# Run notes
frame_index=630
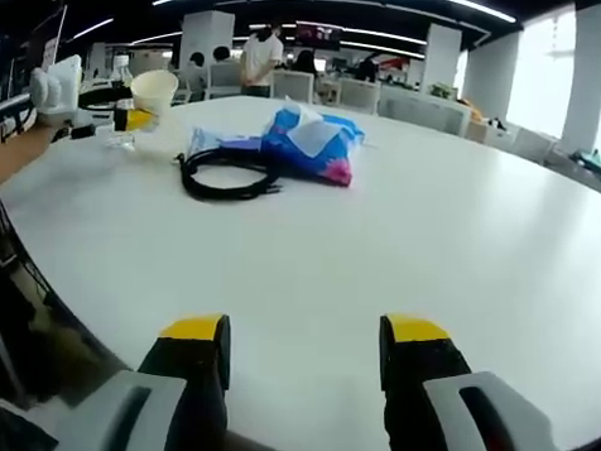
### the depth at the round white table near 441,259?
approx. 252 mm

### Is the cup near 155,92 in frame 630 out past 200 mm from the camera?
yes

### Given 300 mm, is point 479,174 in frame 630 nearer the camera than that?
no

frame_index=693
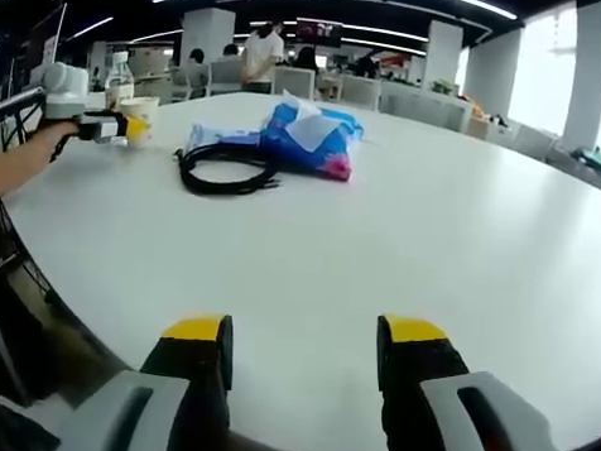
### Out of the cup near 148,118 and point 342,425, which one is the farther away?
the cup near 148,118

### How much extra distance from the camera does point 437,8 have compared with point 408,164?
approx. 2368 mm

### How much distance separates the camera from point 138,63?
approx. 3643 mm

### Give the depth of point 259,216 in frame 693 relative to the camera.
approx. 274 mm

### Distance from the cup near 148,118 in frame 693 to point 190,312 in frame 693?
approx. 357 mm

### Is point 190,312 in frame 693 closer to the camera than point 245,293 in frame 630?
yes

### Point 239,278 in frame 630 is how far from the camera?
approx. 205 mm

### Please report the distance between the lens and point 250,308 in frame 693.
approx. 175 mm

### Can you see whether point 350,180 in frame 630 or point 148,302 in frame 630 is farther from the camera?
point 350,180 in frame 630

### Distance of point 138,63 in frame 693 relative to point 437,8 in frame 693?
approx. 5474 mm

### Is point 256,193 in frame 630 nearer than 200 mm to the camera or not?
no

